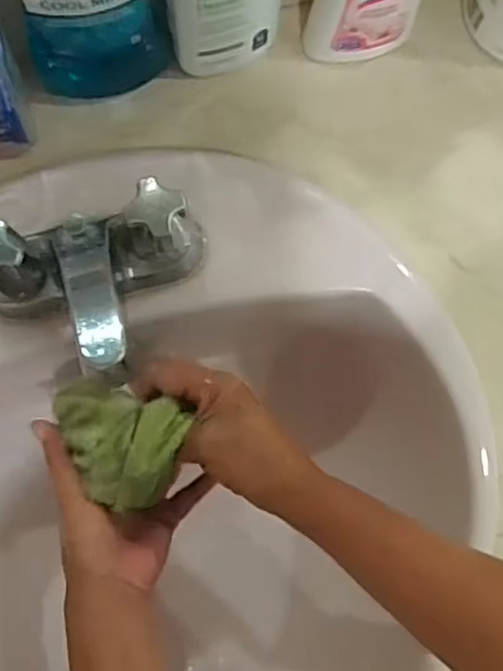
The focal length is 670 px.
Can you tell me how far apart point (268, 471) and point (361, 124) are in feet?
0.927

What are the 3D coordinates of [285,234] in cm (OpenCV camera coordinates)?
(2.3, -7.0, 48.1)

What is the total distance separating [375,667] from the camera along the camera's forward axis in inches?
18.33

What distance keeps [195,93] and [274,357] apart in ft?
0.717

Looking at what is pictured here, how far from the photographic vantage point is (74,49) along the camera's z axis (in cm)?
46.6

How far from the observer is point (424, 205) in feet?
1.701

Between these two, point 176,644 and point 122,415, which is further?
point 176,644

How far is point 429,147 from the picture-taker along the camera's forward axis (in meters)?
0.526

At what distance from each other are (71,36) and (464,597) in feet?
1.364

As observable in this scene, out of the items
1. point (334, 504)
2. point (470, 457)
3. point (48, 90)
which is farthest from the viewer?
point (48, 90)

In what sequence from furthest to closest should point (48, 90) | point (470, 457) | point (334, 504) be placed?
point (48, 90)
point (470, 457)
point (334, 504)

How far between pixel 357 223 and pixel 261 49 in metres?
0.153

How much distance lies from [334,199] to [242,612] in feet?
1.096

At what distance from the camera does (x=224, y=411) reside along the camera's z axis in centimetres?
40.4

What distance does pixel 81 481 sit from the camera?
43.2 centimetres

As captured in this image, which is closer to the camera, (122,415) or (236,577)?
(122,415)

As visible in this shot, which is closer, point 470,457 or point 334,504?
point 334,504

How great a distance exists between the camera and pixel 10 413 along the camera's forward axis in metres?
0.587

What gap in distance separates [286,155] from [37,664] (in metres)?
0.433

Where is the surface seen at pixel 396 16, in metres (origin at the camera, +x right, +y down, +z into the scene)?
(0.101, -0.222, 0.501)

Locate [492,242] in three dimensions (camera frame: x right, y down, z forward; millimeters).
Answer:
(179, -68, 514)

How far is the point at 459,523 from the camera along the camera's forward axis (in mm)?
453

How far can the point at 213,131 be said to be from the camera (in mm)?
518
